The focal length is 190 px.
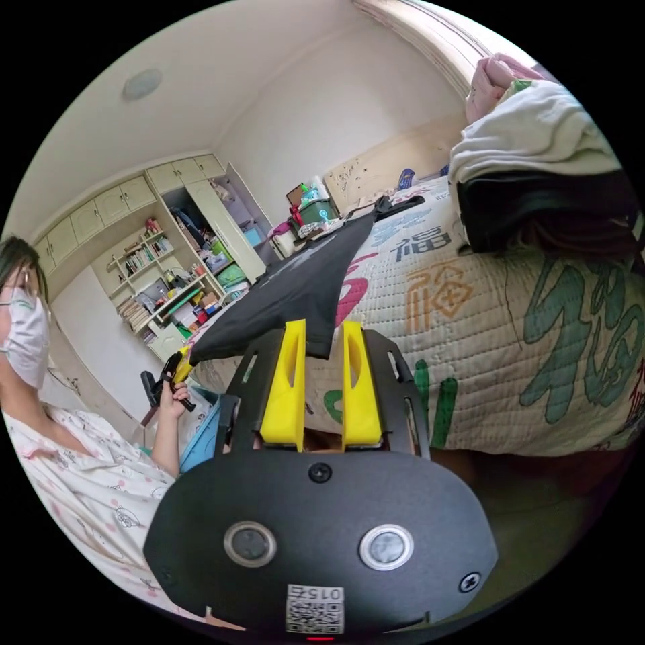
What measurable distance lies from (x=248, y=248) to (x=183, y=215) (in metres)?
1.45

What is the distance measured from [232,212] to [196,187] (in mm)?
949

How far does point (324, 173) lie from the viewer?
2.47 m

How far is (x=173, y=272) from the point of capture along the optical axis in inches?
107.63

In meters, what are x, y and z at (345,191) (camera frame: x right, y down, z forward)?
(0.340, -2.151, 2.483)

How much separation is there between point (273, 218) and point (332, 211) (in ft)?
4.56

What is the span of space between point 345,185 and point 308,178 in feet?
2.26

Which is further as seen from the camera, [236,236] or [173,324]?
[236,236]

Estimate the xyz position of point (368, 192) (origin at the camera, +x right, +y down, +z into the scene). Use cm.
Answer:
(65.8, -203.5, 232.8)

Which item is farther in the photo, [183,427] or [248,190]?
[248,190]

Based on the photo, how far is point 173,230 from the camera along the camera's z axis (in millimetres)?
2423

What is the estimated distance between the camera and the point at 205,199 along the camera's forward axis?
8.741 ft

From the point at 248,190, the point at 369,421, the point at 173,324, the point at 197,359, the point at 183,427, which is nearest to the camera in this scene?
the point at 369,421

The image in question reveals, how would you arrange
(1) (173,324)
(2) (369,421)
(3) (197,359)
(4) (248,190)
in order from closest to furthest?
1. (2) (369,421)
2. (3) (197,359)
3. (1) (173,324)
4. (4) (248,190)

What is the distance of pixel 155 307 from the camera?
2207 mm

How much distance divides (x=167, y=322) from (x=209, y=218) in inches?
78.17

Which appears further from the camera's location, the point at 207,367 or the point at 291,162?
the point at 291,162

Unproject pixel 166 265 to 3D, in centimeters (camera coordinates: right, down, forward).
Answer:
(-288.4, -120.3, 267.8)

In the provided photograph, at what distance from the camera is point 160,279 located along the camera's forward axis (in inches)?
98.27

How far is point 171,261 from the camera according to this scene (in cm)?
276.0

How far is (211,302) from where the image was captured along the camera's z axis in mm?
2883

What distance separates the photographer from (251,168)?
2736 mm

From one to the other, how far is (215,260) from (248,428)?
143.33 inches
